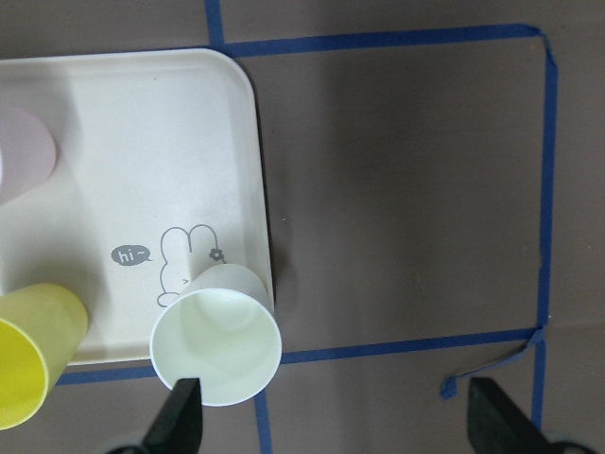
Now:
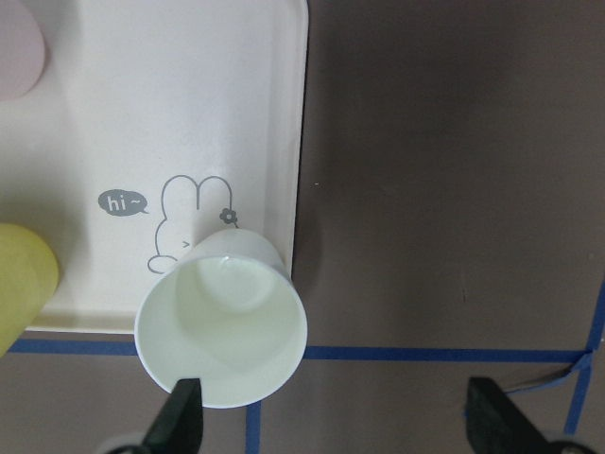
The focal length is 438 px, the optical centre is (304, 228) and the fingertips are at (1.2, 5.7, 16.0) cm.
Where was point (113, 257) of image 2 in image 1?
[129, 299]
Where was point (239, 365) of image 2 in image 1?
[236, 372]
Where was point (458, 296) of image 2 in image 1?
[418, 295]
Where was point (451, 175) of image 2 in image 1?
[393, 198]
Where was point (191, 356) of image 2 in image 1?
[197, 368]
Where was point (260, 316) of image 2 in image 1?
[252, 332]
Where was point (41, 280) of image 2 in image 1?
[75, 324]
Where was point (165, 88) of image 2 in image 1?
[152, 162]
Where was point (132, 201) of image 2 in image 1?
[138, 253]
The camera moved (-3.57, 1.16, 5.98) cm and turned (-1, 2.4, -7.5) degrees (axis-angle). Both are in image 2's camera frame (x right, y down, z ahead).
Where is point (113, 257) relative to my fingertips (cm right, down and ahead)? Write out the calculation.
In image 1: (129, 299)
Lens distortion: small
Corrected for the turn = (129, 299) rotated by (1, -2.4, 7.5) degrees = (100, 267)
Shift in x = 100 − 113 = -13 px
Pixels from centre = 100 − 304 = -204 px
Depth = (focal length × move right − pixels from centre × move ahead) ÷ shift = (438 × (-3.57) − (-204) × 5.98) ÷ (-13) = (-1563.66 − (-1219.92)) ÷ (-13) = -343.74 ÷ (-13) = 26.4 cm
Right of the camera = (x − centre x) × depth ÷ focal length = (113 − 304) × 26.4 ÷ 438 = -11.5 cm
Down from the camera = (y − centre y) × depth ÷ focal length = (257 − 228) × 26.4 ÷ 438 = 1.7 cm
Offset = (right, down, depth) − fingertips = (-11.5, 1.7, 26.4) − (1.2, 5.7, 16.0) = (-12.7, -4.0, 10.4) cm
Is that point where the fingertips would close? no
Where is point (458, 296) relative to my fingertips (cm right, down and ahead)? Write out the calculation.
In image 1: (418, 295)
Lens distortion: small
Corrected for the turn = (418, 295) rotated by (1, -2.4, 7.5) degrees = (389, 300)
Shift in x = 389 − 458 = -69 px
Pixels from centre = 389 − 304 = 85 px
Depth = (focal length × move right − pixels from centre × move ahead) ÷ shift = (438 × (-3.57) − 85 × 5.98) ÷ (-69) = (-1563.66 − 508.3) ÷ (-69) = -2071.96 ÷ (-69) = 30.0 cm
Right of the camera = (x − centre x) × depth ÷ focal length = (458 − 304) × 30.0 ÷ 438 = 10.5 cm
Down from the camera = (y − centre y) × depth ÷ focal length = (296 − 228) × 30.0 ÷ 438 = 4.7 cm
Offset = (right, down, depth) − fingertips = (10.5, 4.7, 30.0) − (1.2, 5.7, 16.0) = (9.3, -1.0, 14.0) cm
Is that point where the fingertips would close? no
